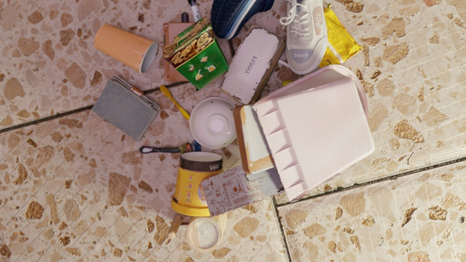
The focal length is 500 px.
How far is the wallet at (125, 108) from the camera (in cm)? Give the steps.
Opposite edges: (102, 91), (150, 124)
Physical span across the line of sight: about 13.2 cm
Span in the image = sqrt((150 - 102)^2 + (124 - 91)^2) = 58 px
Depth = focal length * physical span / span in the image = 500 * 13.2 / 58 = 113.8 cm
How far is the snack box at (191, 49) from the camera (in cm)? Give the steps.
Opposite edges: (181, 31), (214, 79)
Physical span across the line of sight: about 12.2 cm
Span in the image = sqrt((214 - 181)^2 + (79 - 31)^2) = 58 px
Depth = focal length * physical span / span in the image = 500 * 12.2 / 58 = 105.2 cm
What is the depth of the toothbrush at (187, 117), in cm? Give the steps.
Opposite edges: (163, 85), (206, 147)
Physical span across the line of sight: about 17.3 cm
Span in the image = sqrt((206 - 163)^2 + (147 - 85)^2) = 75 px
Depth = focal length * physical span / span in the image = 500 * 17.3 / 75 = 115.3 cm
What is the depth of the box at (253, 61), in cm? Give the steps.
Opposite edges: (270, 32), (234, 98)
Physical span across the line of sight: about 16.7 cm
Span in the image = sqrt((270 - 234)^2 + (98 - 32)^2) = 75 px
Depth = focal length * physical span / span in the image = 500 * 16.7 / 75 = 111.3 cm
